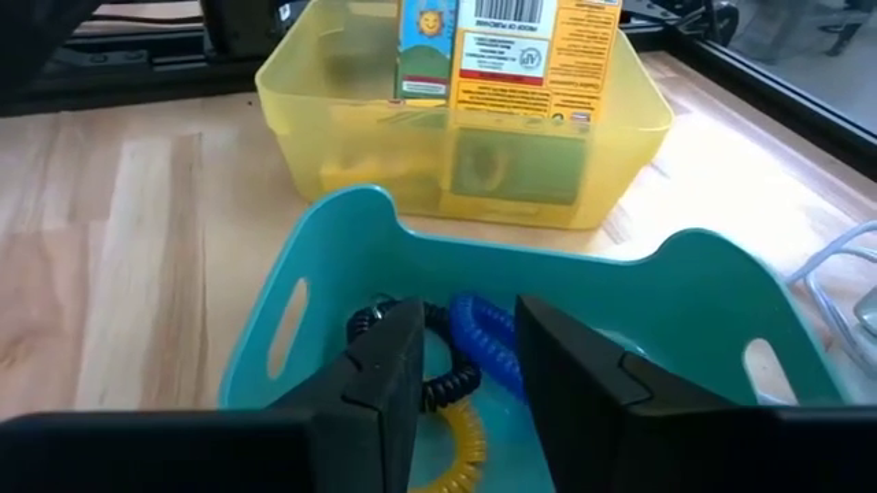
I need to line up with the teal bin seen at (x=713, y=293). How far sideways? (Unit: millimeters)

right 86

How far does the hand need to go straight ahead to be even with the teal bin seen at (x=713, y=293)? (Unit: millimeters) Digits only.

43

